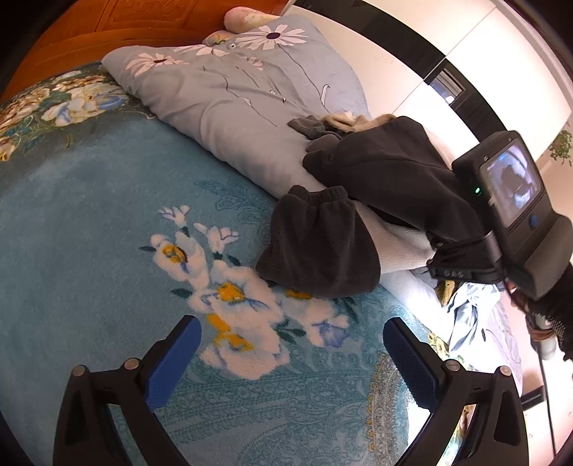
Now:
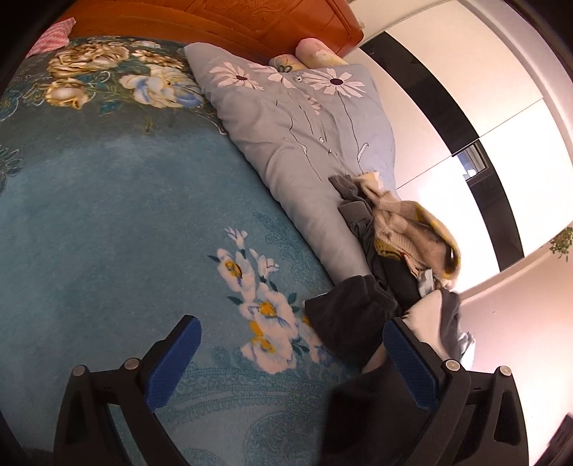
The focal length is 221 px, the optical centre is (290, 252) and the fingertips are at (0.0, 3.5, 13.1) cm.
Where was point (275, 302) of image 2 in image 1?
[241, 280]
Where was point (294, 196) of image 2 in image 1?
[240, 147]
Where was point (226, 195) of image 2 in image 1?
[158, 173]
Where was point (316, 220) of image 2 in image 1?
[273, 166]
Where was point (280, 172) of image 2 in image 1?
[216, 128]
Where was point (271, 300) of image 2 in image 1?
[234, 280]
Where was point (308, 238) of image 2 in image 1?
[272, 191]
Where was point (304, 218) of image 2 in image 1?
[259, 167]
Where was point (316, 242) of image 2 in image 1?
[282, 191]
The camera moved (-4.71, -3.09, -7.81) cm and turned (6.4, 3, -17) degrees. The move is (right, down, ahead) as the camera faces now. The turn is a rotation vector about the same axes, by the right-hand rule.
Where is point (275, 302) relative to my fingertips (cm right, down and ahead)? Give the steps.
Match in image 1: (241, 280)
Lens distortion: small
With the camera's turn undone = (241, 280) rotated by (-6.4, -3, 17) degrees = (218, 288)
Disparity in x = 218 − 275 = -57 px
Pixels from centre = 218 − 290 = -72 px
Depth = (focal length × move right − pixels from centre × move ahead) / disparity = (221 × (-4.71) − (-72) × (-7.81)) / (-57) = (-1040.91 − 562.32) / (-57) = -1603.23 / (-57) = 28.1 cm
Right of the camera ≈ -1.8 cm
Down from the camera ≈ 6.5 cm
From the fingertips = (right, down, depth) − fingertips = (-1.8, 6.5, 28.1) − (0.0, 3.5, 13.1) = (-1.8, 3.0, 15.0) cm
Is that point where the fingertips would close? no
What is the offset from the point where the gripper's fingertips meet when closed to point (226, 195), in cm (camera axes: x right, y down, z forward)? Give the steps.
Match in image 1: (158, 173)
Lens distortion: too large to triangulate
Depth ≈ 29.6 cm
Right of the camera ≈ -8.9 cm
Down from the camera ≈ -8.0 cm
From the fingertips = (right, down, depth) − fingertips = (-8.9, -8.0, 29.6) − (0.0, 3.5, 13.1) = (-8.9, -11.5, 16.5) cm
Is that point where the fingertips would close? no
